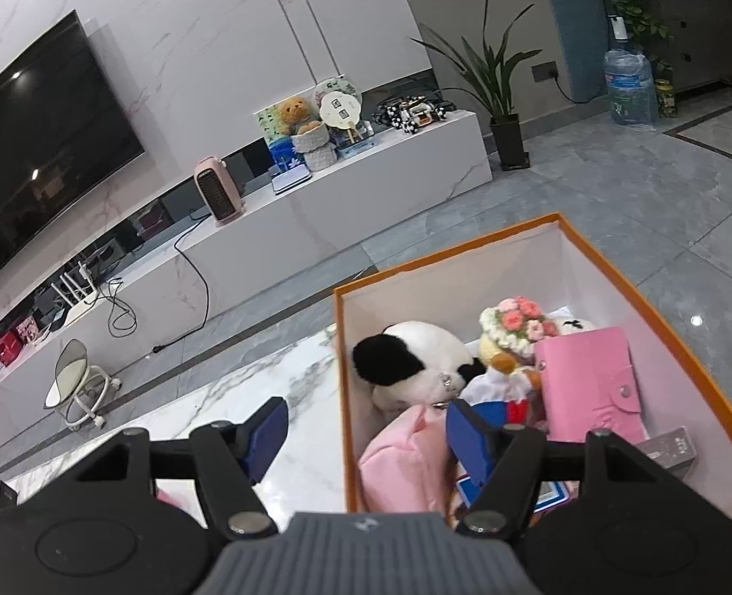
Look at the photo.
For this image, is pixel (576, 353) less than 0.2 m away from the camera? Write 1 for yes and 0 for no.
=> 0
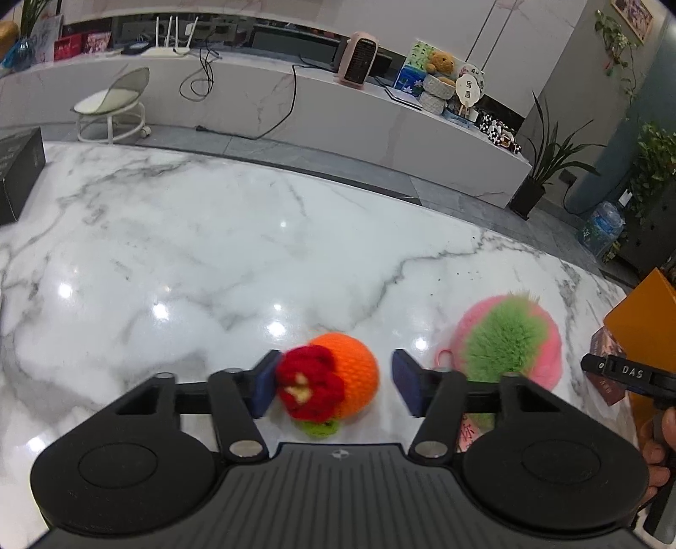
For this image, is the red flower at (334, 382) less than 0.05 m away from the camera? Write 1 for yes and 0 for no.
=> 0
